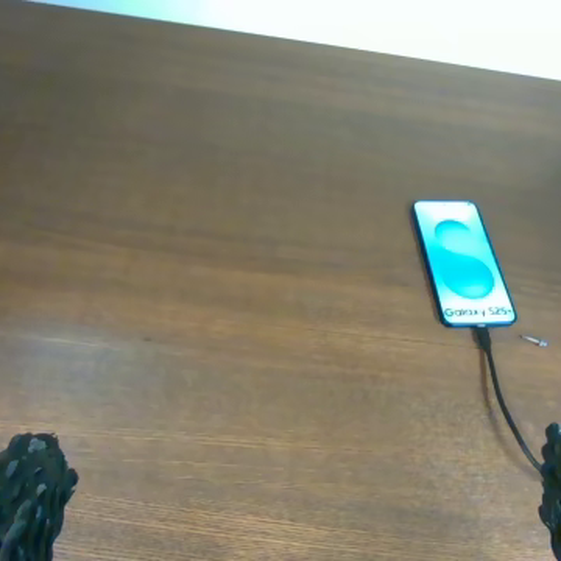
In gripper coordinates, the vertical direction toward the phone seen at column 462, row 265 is down.
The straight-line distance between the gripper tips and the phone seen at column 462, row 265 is 448 mm.
